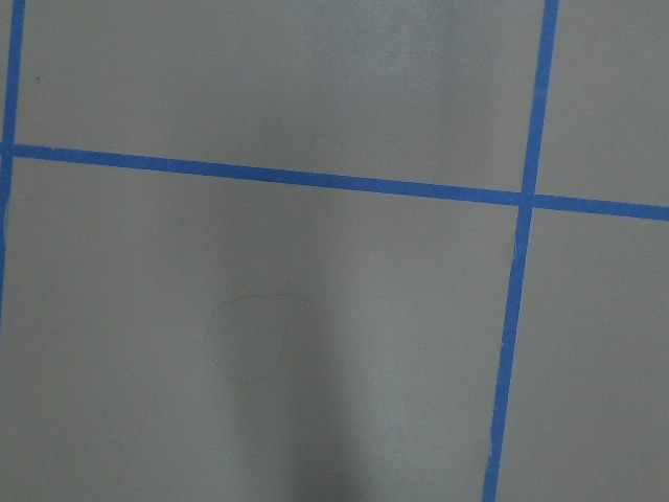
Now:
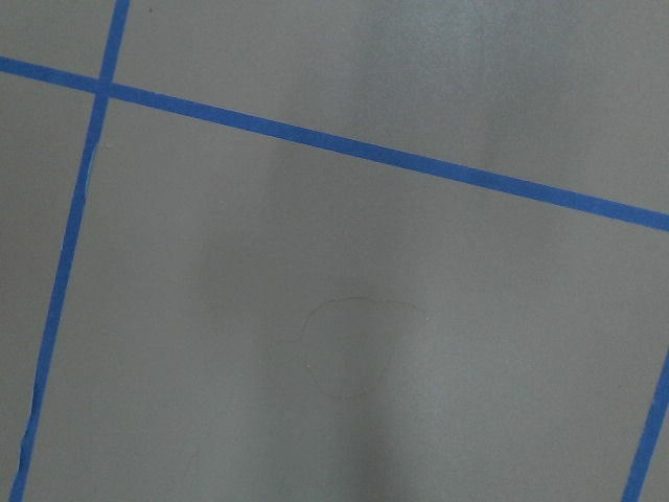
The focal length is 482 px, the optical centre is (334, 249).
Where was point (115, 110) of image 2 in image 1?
[20, 166]
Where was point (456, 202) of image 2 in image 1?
[317, 204]
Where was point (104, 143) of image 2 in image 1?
[14, 196]
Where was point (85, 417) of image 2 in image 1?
[32, 436]
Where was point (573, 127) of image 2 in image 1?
[402, 129]
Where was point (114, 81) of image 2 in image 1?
[16, 142]
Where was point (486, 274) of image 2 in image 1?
[351, 261]
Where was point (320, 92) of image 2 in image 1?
[191, 128]
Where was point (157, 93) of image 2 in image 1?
[54, 147]
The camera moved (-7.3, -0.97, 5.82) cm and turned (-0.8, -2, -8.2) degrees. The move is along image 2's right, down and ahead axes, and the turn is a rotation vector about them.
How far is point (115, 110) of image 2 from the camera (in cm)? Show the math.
Match in image 1: (20, 166)
Lens distortion: small
With the camera's turn undone = (20, 166) rotated by (0.8, 2, 8.2) degrees = (58, 119)
Parallax in x = 58 - 115 = -57 px
Pixels from centre = 58 - 334 = -276 px
Depth = (focal length × move right - pixels from centre × move ahead) / parallax = (482 × (-7.3) - (-276) × 5.82) / (-57) = (-3518.6 - (-1606.32)) / (-57) = -1912.28 / (-57) = 33.5 cm
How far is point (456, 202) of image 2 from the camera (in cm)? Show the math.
Match in image 1: (317, 204)
Lens distortion: small
With the camera's turn undone = (317, 204) rotated by (0.8, 2, 8.2) degrees = (341, 196)
Parallax in x = 341 - 456 = -115 px
Pixels from centre = 341 - 334 = 7 px
Depth = (focal length × move right - pixels from centre × move ahead) / parallax = (482 × (-7.3) - 7 × 5.82) / (-115) = (-3518.6 - 40.74) / (-115) = -3559.34 / (-115) = 31.0 cm
